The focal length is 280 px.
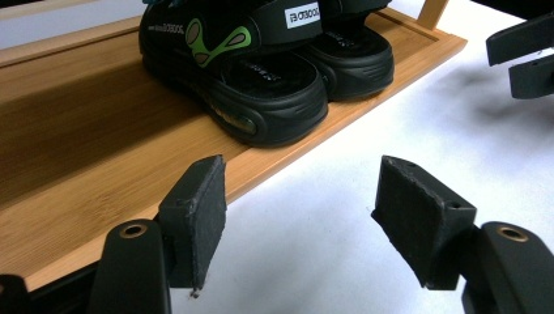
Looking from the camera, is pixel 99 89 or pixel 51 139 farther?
pixel 99 89

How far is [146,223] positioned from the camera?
0.220ft

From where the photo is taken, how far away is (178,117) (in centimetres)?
20.0

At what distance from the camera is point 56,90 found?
0.688ft

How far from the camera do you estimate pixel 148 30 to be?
0.211 meters

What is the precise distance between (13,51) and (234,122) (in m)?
0.212

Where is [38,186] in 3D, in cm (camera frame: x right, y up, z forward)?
(-13.4, -1.6, 15.8)

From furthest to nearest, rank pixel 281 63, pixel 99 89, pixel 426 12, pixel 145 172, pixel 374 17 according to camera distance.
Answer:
pixel 374 17, pixel 426 12, pixel 99 89, pixel 281 63, pixel 145 172

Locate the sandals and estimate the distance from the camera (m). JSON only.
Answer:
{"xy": [261, 72], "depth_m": 0.182}

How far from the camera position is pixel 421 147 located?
0.204 metres

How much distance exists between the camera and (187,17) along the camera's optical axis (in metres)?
0.174

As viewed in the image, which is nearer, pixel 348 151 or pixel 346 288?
pixel 346 288

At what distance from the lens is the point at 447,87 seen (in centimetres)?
25.3

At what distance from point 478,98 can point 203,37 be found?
233 mm

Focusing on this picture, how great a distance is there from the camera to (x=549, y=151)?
0.686 ft

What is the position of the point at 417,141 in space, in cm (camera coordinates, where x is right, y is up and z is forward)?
(10.3, 1.1, 20.7)

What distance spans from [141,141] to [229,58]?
0.079 metres

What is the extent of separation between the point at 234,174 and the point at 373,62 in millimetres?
124
